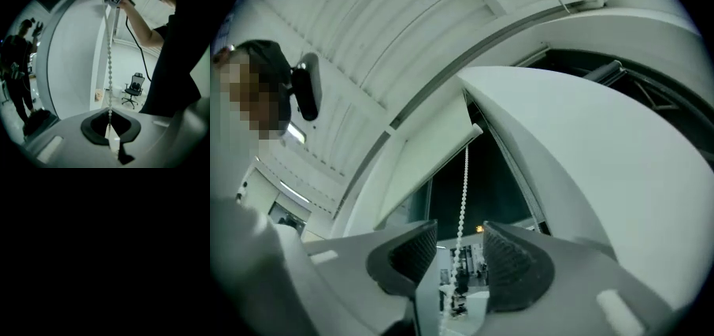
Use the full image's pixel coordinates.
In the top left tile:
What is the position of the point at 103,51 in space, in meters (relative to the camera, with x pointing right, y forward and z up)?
(-0.061, 0.892, 0.636)

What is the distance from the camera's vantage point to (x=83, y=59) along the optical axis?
0.634ft

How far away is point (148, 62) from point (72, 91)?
3.48 m

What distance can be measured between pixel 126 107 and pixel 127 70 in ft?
5.91

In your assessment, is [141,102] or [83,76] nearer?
[83,76]

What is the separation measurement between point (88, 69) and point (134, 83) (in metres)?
1.86

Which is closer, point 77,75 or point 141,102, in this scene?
point 77,75

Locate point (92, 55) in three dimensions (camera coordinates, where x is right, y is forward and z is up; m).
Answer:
(-0.061, 0.189, 0.116)

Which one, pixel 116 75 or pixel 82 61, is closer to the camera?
pixel 82 61

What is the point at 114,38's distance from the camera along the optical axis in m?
1.76

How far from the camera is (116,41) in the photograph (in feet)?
6.29

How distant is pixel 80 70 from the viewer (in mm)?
205

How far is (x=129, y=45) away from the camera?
77.77 inches

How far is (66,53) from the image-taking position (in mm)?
186

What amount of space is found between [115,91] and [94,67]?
2.24 metres

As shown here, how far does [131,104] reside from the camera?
6.321 ft

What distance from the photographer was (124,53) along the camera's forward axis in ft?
7.18
